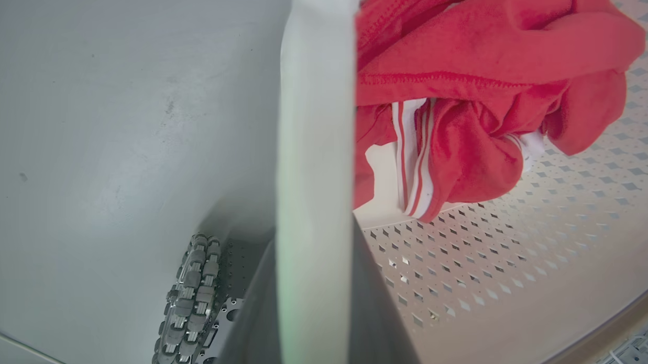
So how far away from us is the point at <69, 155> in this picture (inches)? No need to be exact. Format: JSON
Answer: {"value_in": 14}
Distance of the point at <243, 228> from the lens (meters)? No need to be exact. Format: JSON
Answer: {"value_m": 0.48}
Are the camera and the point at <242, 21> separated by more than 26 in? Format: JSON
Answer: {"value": false}
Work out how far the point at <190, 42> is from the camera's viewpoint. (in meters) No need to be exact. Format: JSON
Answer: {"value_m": 0.35}
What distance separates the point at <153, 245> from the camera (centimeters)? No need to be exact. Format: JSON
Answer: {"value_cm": 45}
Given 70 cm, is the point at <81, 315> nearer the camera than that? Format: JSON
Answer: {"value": true}
